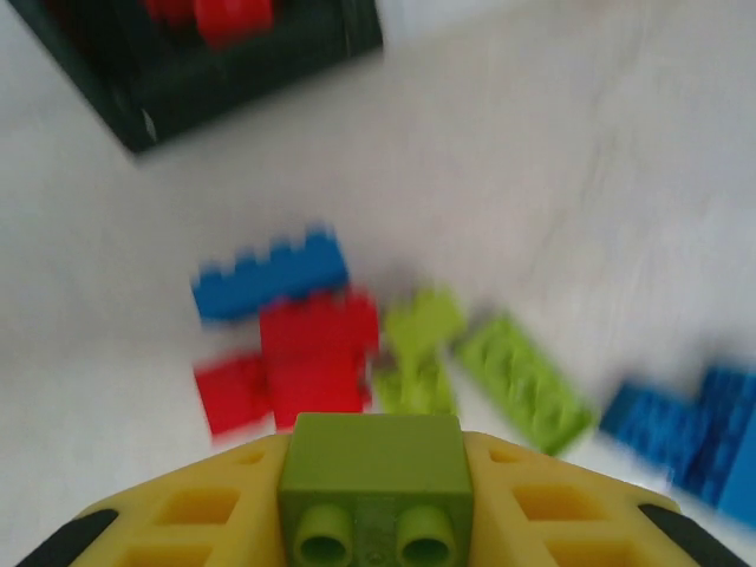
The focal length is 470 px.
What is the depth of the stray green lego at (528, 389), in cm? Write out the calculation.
True span ≈ 6.3 cm
Opposite edges: (478, 330), (572, 440)
Apparent span = √((572 − 478)² + (440 − 330)²) = 145 px
Depth = focal length × true span / apparent span = 470 × 6.3 / 145 = 20.4 cm
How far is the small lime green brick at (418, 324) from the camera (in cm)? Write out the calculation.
True span ≈ 3.2 cm
Opposite edges: (389, 342), (457, 302)
Apparent span = √((457 − 389)² + (342 − 302)²) = 79 px
Depth = focal length × true span / apparent span = 470 × 3.2 / 79 = 19.0 cm
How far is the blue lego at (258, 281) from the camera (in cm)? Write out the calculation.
True span ≈ 6.2 cm
Opposite edges: (196, 302), (340, 254)
Apparent span = √((340 − 196)² + (302 − 254)²) = 152 px
Depth = focal length × true span / apparent span = 470 × 6.2 / 152 = 19.2 cm
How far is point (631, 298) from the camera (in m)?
0.217
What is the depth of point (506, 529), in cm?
6.0
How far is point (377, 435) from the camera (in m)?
0.084
